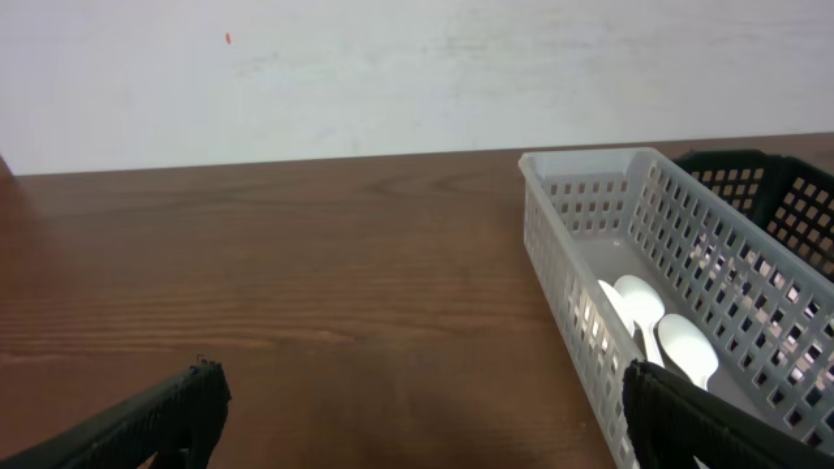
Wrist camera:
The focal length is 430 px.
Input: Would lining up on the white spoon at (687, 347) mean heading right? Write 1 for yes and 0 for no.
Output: 1
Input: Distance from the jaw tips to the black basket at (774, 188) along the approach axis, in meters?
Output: Approx. 0.287 meters
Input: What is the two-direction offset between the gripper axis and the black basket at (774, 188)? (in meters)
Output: Right 0.319 meters, down 0.056 meters
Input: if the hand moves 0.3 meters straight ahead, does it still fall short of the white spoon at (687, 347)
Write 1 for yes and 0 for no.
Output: 0
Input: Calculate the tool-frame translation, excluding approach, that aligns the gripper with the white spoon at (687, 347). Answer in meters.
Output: Right 0.187 meters, down 0.127 meters
